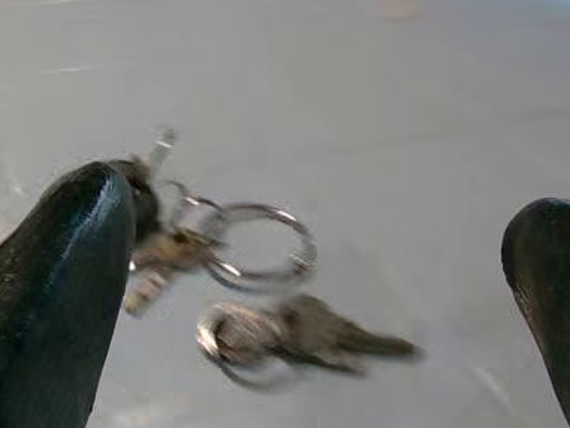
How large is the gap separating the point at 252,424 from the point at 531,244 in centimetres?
10.2

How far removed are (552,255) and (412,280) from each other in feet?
0.42

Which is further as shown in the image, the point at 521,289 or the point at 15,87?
the point at 15,87

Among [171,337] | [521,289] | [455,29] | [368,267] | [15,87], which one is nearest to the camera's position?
[521,289]

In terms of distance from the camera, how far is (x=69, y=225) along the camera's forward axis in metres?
0.08

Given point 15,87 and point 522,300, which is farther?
point 15,87

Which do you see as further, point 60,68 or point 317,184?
point 60,68

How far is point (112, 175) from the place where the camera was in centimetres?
9.2

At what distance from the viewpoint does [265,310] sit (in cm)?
20.1

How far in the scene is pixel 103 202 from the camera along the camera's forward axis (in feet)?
0.28

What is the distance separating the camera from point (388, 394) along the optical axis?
0.18 m

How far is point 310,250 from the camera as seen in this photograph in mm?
225

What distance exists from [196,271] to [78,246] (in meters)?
0.14

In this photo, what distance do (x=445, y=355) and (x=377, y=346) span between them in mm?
21

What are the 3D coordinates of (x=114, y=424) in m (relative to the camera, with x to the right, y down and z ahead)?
(-0.047, 0.058, 0.166)

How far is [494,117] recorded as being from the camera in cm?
31.7

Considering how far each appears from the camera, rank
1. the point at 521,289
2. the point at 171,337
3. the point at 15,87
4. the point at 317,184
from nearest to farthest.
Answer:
the point at 521,289 → the point at 171,337 → the point at 317,184 → the point at 15,87

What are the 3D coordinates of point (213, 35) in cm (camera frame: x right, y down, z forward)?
(-4.6, -11.3, 38.1)

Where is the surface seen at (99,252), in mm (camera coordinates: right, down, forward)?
(-25, 5, 82)

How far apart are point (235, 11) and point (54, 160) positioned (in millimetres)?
206

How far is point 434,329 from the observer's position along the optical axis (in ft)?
0.65

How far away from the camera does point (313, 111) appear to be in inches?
12.19

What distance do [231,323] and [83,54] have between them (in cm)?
22.0
